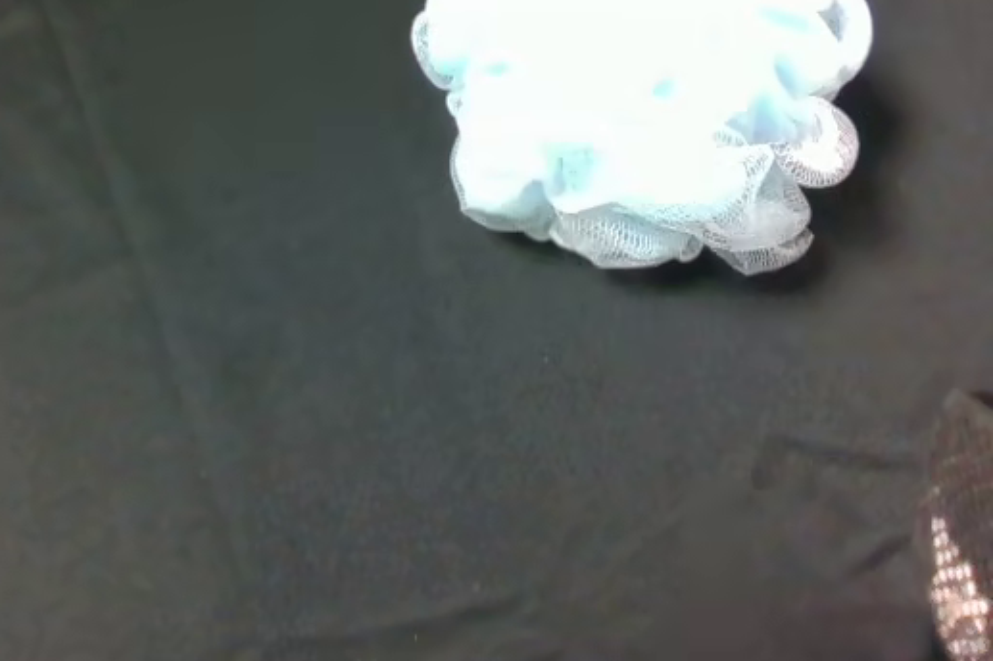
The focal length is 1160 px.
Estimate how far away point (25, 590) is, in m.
0.377
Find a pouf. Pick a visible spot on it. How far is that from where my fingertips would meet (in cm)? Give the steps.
Where the fingertips would meet: pixel (421, 494), depth ≈ 12.4 cm
Pouf: pixel (644, 43), depth ≈ 32.9 cm
Ahead = object depth - fingertip depth = 32.9 - 12.4 = 20.5 cm
Right of the fingertips ≈ 6.8 cm
Down from the fingertips ≈ -7.7 cm
Distance = sqrt(ahead^2 + right^2 + down^2) = sqrt(20.5^2 + 6.8^2 + (-7.7)^2) = 22.9 cm
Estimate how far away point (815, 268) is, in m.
0.401
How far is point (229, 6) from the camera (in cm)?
44.5
